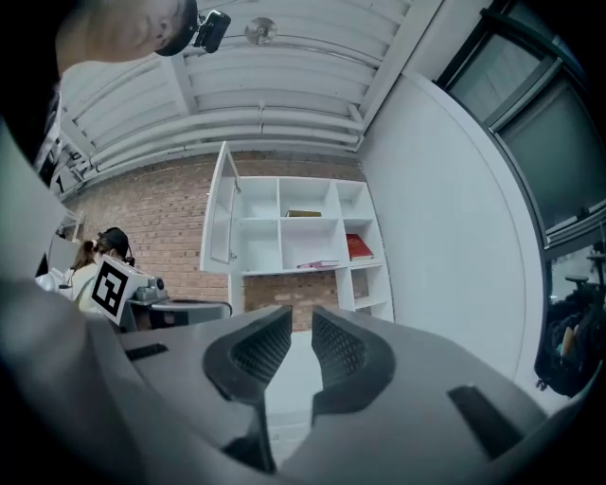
The point at (323, 123) has a depth from the camera of 108.8cm.
The point at (217, 306) and the point at (258, 142) are 153.9cm apart.
The camera is separated from the point at (352, 206) by 123.8cm.
Measured from the camera, the point at (286, 118) is 101.3cm away.
Comparing how far the point at (258, 142) and the point at (304, 229) are from the camera, the nearer is the point at (304, 229).
The distance from the camera to the point at (217, 306) is 16.1cm.
From the lens, the point at (301, 136) is about 128.9cm away.
Measured point to point, the point at (352, 206) and the point at (323, 123) are 80.7cm apart.
